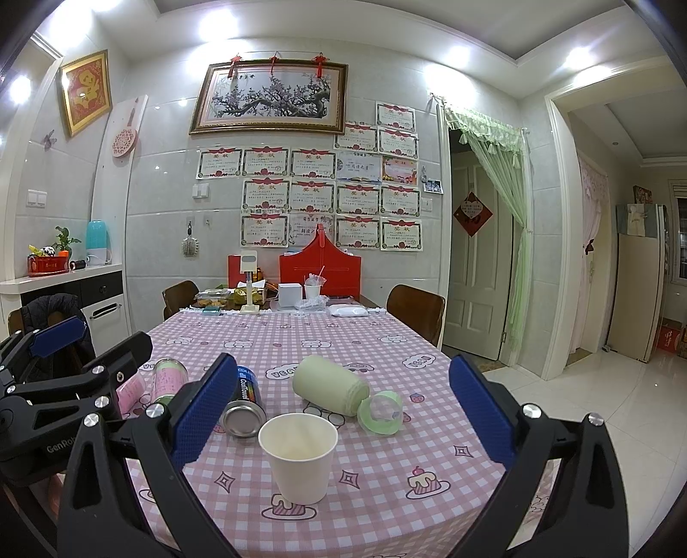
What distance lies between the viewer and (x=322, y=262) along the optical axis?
131.8cm

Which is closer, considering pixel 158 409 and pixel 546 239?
pixel 158 409

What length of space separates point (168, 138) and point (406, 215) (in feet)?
5.328

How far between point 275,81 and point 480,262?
223.6 centimetres

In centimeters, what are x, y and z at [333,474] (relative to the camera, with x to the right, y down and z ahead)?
(-1.1, 22.8, 25.1)

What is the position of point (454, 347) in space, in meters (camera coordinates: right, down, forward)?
(1.144, 0.682, 2.500)

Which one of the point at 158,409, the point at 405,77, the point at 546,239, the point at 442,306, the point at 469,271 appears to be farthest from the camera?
the point at 469,271

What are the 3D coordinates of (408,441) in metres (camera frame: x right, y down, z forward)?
(0.091, 0.223, 0.311)

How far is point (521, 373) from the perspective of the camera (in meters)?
1.811

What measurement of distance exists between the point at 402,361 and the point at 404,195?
1.245 m

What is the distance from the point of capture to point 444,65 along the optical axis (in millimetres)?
1496

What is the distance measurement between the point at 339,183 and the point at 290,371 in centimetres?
123.8

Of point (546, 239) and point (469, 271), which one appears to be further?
point (469, 271)

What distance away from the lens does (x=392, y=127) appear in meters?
1.501

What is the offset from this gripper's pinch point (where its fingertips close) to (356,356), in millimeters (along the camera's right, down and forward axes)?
(31, 144, 490)

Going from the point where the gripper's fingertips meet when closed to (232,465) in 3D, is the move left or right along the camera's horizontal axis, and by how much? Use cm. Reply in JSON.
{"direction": "left", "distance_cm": 13.5}

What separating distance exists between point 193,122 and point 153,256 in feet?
2.851

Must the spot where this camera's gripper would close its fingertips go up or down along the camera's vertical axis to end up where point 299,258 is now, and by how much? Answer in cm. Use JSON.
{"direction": "up", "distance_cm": 15.0}

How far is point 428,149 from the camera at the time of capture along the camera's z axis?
1565mm

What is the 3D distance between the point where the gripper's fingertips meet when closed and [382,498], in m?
0.219

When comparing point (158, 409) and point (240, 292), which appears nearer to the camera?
point (158, 409)

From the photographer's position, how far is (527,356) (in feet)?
6.076

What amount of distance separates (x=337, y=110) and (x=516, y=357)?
2.421 metres

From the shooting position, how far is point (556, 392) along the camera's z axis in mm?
1403

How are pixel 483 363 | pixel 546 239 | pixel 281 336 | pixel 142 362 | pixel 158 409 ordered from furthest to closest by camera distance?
pixel 483 363 → pixel 546 239 → pixel 281 336 → pixel 142 362 → pixel 158 409

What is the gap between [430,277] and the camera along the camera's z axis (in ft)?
5.511

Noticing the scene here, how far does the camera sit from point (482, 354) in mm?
2219
